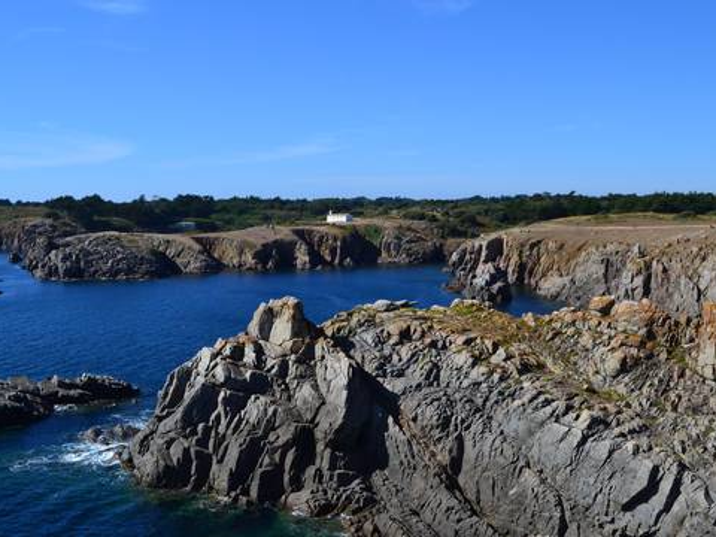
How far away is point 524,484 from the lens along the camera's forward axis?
154 feet

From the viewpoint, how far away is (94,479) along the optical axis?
191ft

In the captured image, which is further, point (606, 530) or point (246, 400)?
point (246, 400)

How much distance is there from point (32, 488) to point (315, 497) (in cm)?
2039

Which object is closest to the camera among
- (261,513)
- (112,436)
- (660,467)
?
(660,467)

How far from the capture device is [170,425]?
2241 inches

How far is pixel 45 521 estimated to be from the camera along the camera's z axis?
5174 centimetres

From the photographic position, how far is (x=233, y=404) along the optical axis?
5553 cm

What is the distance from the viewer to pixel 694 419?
4539 centimetres

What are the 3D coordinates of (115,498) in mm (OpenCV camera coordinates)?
(-15843, 15083, 54697)

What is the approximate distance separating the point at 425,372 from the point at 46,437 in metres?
33.3

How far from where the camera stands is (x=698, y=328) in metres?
50.7

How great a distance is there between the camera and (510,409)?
49468 mm

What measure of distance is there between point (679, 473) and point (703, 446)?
219 centimetres

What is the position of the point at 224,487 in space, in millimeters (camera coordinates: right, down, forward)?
(-8613, 14121, 53853)

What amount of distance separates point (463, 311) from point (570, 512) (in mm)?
19883

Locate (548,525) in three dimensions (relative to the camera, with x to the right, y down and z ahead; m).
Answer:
(10.38, 14.05, 45.13)

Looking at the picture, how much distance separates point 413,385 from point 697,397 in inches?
675

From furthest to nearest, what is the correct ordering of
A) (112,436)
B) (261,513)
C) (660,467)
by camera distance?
1. (112,436)
2. (261,513)
3. (660,467)

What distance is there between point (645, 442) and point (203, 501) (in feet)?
90.1

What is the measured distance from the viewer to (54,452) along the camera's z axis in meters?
63.8

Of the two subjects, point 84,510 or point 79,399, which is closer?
point 84,510

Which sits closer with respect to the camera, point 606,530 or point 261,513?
point 606,530
